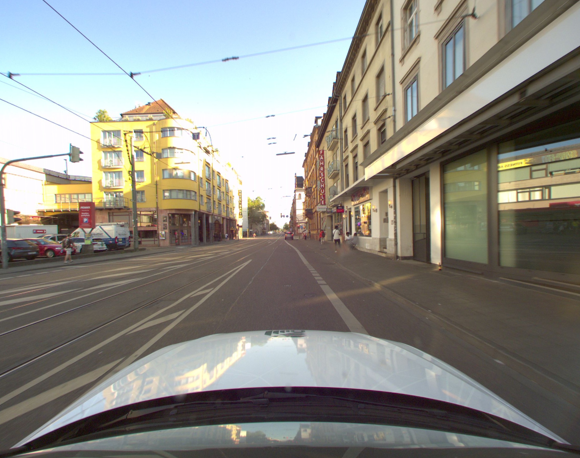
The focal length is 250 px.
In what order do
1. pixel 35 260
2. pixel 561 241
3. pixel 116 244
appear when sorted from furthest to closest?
pixel 116 244
pixel 35 260
pixel 561 241

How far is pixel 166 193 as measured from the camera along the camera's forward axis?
32.1 meters

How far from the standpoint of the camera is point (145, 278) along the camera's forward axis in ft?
29.2

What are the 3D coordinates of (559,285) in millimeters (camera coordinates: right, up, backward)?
(5206, -1083, -4956)

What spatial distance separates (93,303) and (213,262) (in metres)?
7.67

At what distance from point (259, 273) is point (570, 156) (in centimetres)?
1140

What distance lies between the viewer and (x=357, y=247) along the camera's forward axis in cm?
1741

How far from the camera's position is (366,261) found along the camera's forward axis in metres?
11.6

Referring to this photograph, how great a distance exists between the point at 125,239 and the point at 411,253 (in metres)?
24.0

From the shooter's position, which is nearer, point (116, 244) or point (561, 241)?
point (561, 241)

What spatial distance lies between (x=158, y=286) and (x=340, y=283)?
552 centimetres

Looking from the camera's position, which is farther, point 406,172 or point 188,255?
point 188,255

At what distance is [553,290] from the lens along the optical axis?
4.88 metres

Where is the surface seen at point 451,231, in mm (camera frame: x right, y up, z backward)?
(5068, -77, -7990)

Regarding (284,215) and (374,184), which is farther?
(284,215)

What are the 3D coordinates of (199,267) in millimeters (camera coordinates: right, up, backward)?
(-4258, -1783, -11483)

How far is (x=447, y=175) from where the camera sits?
26.4ft

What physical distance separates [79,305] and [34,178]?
4108 centimetres

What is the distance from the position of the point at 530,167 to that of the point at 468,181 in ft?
11.3

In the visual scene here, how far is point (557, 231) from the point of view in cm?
522

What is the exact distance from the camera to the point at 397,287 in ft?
21.0

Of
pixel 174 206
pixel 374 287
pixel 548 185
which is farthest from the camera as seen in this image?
pixel 174 206

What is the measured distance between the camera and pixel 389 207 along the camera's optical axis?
40.3ft
